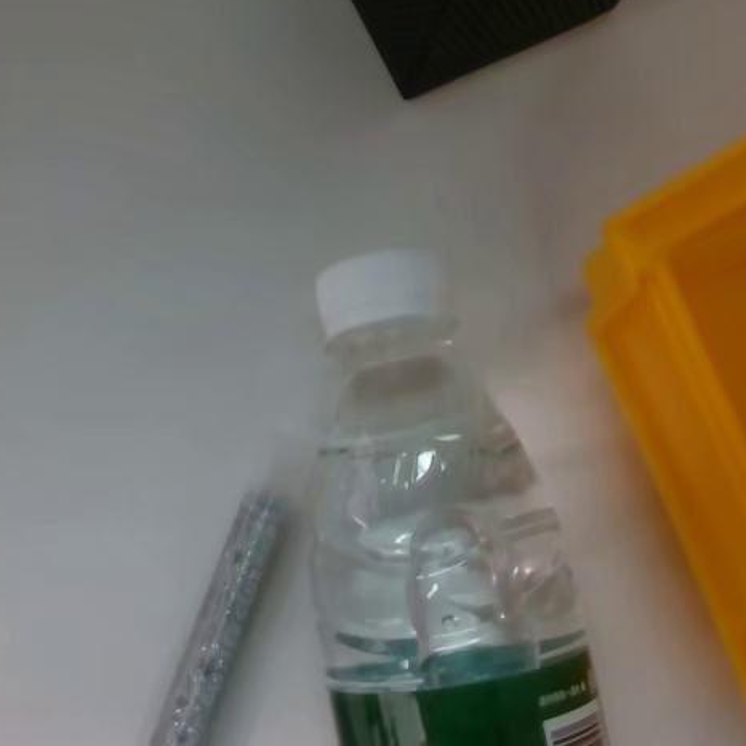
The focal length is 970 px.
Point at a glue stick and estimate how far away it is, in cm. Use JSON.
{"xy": [232, 610], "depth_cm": 24.3}
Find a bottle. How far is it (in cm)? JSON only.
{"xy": [449, 538], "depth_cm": 22.1}
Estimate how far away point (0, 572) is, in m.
0.25
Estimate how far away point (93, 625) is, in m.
0.25
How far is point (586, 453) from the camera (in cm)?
26.6
